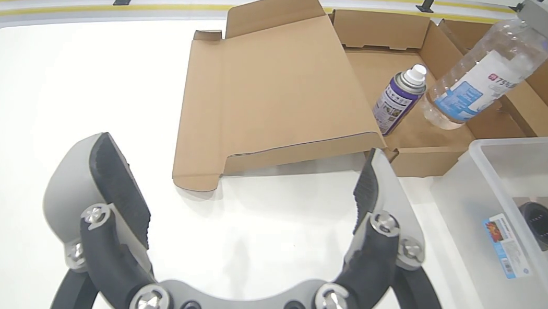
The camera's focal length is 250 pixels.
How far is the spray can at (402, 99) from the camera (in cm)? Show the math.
Real span ≈ 4.4 cm
Edges: (386, 86), (412, 107)
Apparent span = √((412 − 386)² + (107 − 86)²) = 33 px
Depth = focal length × real span ÷ apparent span = 250 × 4.4 ÷ 33 = 33.3 cm
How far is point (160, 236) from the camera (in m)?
0.29
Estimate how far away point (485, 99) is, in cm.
27.1
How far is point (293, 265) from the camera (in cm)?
27.4
